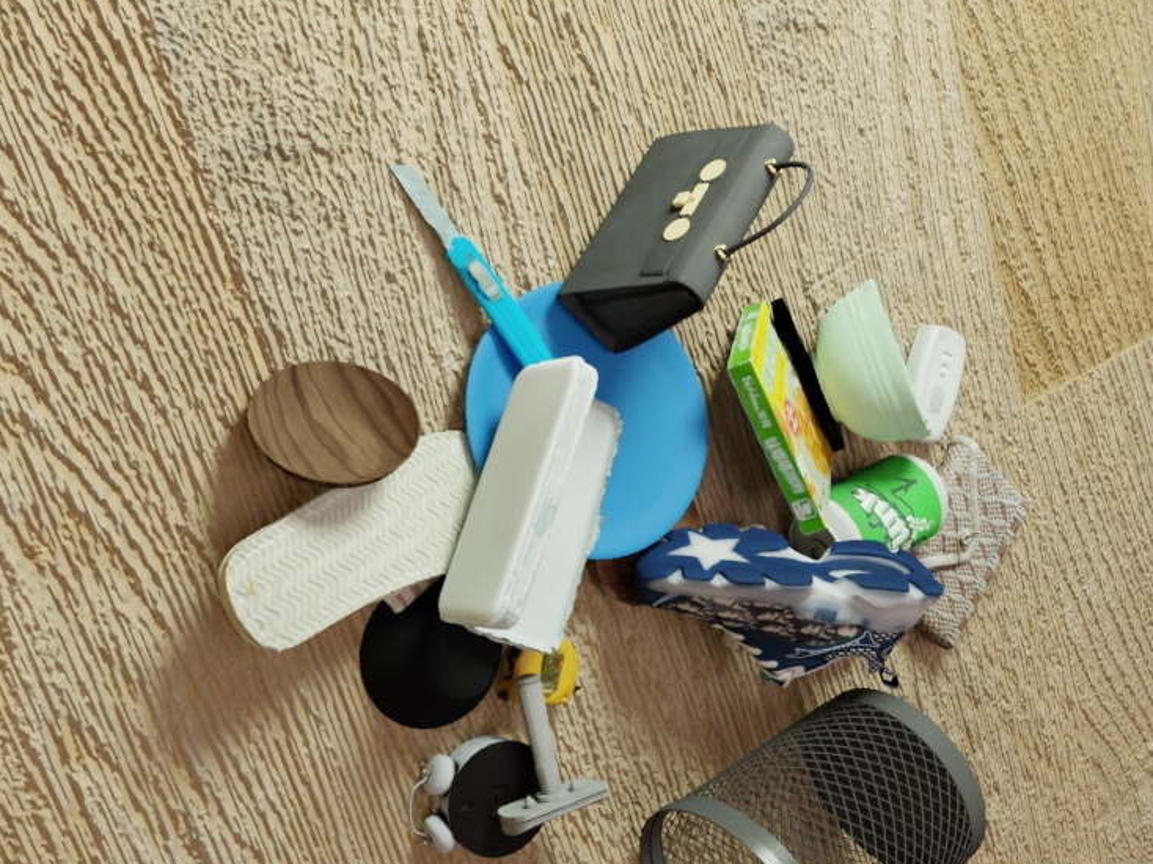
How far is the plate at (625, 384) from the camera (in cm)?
116.0
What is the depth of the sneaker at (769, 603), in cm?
122.4
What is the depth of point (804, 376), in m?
1.286
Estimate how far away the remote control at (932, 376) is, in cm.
139.6
